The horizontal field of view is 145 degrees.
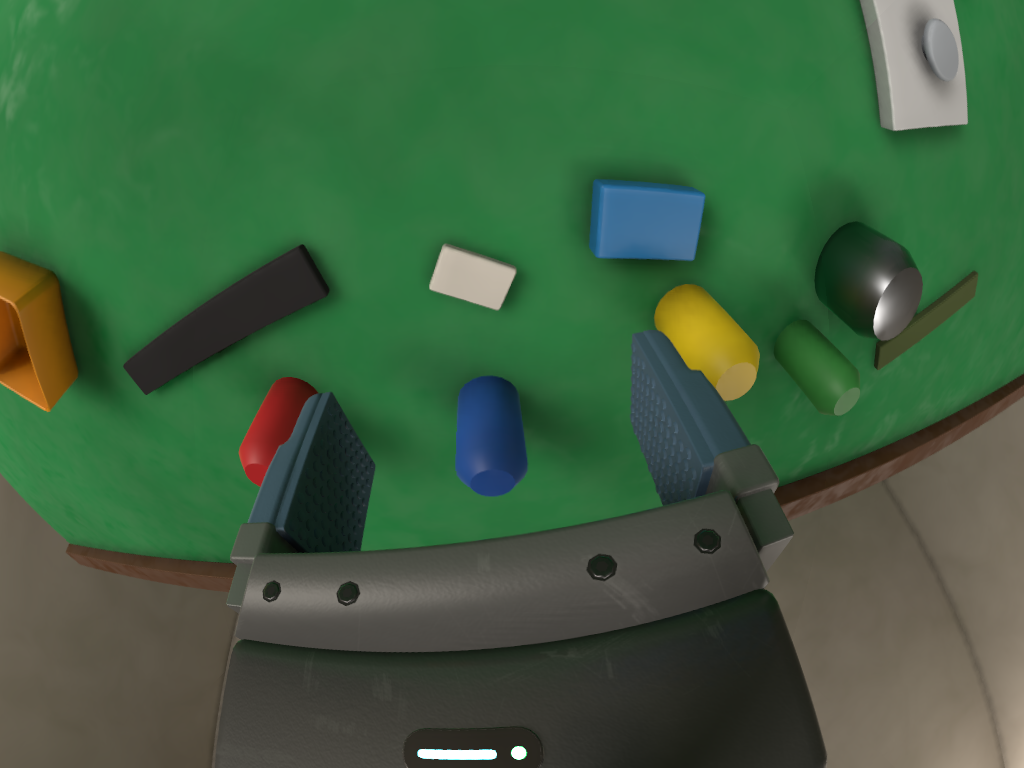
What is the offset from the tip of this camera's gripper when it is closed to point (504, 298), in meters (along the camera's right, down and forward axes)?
(0.004, -0.053, 0.081)

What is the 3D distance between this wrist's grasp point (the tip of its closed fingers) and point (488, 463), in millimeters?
81

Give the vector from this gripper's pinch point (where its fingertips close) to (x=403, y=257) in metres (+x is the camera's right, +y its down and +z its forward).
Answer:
(-0.049, -0.073, 0.068)

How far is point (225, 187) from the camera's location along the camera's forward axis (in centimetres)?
15.9

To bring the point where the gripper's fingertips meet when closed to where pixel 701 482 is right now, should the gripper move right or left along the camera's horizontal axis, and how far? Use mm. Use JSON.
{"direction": "right", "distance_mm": 49}

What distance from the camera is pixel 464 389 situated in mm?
251

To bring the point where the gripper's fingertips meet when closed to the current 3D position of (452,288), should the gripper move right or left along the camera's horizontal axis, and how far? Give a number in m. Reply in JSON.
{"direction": "left", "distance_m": 0.023}

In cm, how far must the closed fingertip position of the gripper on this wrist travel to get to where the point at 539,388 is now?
13.3

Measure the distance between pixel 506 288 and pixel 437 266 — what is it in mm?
38

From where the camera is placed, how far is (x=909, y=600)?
118.6 centimetres

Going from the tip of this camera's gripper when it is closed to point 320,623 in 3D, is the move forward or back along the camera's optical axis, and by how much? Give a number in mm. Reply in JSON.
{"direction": "back", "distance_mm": 75}

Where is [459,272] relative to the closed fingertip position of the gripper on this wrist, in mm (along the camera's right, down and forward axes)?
(-19, -64, 69)

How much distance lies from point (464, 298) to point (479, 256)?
0.080 feet

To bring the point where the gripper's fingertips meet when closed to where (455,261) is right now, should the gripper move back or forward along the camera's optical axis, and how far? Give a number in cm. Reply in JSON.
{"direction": "forward", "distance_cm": 6.5}

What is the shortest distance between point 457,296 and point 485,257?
1.01 inches

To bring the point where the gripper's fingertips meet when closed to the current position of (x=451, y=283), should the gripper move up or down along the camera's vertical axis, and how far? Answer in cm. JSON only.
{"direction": "up", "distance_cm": 5.9}

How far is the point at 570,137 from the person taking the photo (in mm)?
166

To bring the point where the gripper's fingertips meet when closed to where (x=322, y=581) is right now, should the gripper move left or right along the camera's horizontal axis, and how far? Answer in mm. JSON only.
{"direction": "left", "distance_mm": 27}

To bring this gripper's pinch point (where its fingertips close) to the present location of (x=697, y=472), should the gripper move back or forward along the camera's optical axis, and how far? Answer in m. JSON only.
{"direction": "back", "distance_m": 0.051}

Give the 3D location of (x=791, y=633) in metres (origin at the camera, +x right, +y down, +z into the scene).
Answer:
(1.338, 1.194, 1.358)
